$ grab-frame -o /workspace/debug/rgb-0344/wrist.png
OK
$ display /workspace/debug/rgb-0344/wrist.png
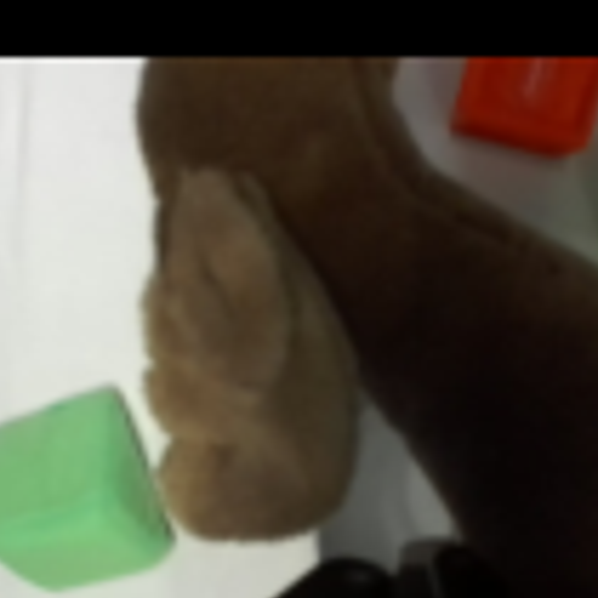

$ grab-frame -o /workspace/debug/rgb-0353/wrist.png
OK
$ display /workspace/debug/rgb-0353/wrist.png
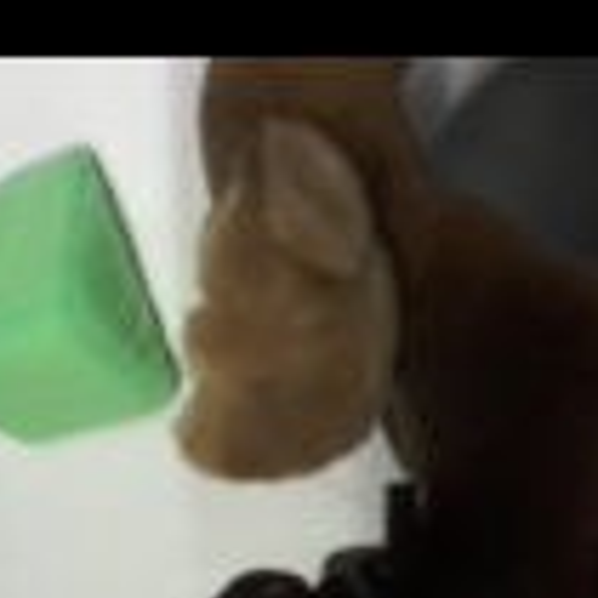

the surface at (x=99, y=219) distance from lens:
0.270 m.
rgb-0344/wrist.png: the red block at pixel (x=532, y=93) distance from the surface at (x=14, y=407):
0.302 m.
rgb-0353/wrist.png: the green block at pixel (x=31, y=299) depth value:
0.248 m.
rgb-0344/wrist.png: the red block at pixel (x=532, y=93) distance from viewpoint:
0.280 m.
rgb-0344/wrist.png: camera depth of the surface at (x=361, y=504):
0.350 m.
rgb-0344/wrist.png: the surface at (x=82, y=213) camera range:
0.373 m.
